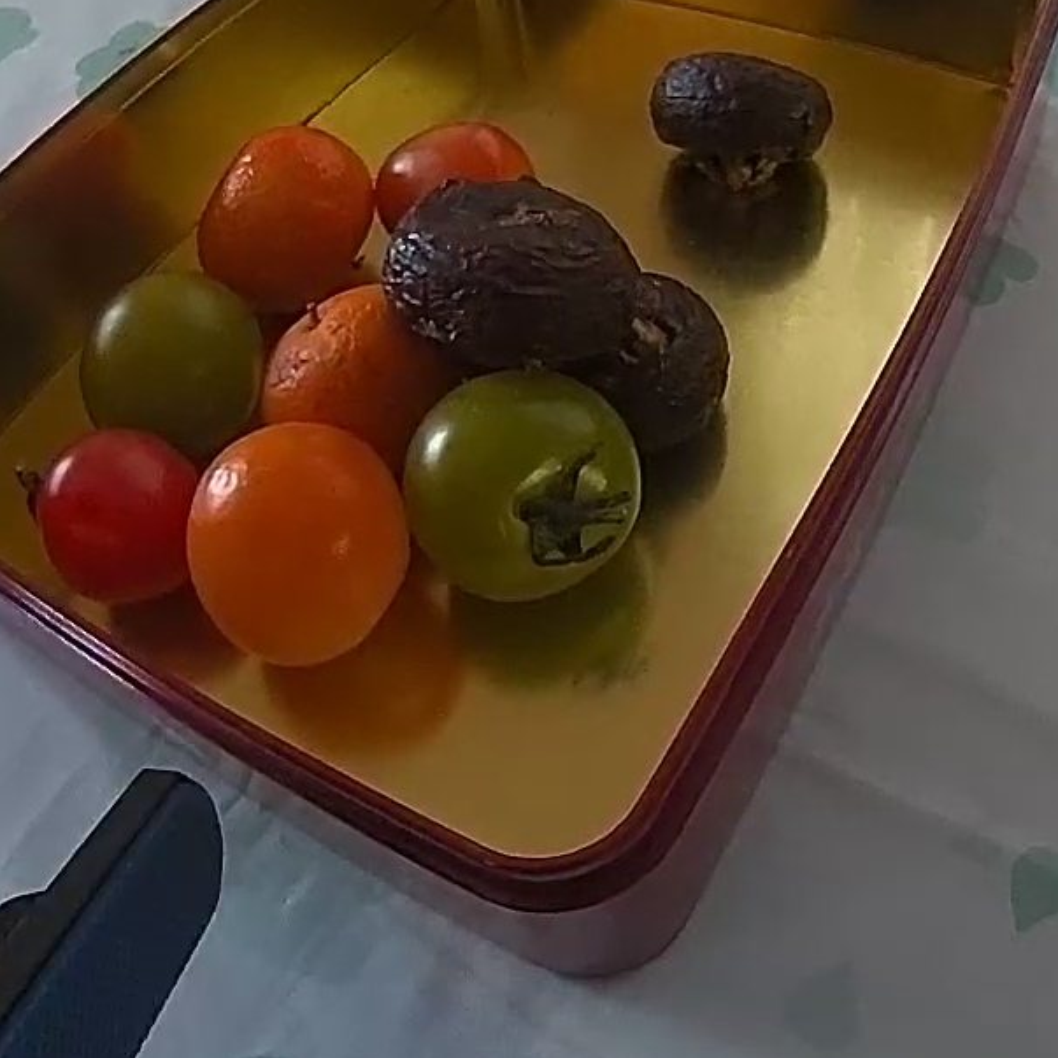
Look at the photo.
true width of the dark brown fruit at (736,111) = 4 cm.
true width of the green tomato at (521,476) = 4 cm.
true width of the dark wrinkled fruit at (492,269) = 4 cm.
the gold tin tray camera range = 16 cm.
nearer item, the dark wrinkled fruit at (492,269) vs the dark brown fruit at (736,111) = The dark wrinkled fruit.
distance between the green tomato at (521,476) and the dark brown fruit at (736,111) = 11 cm.
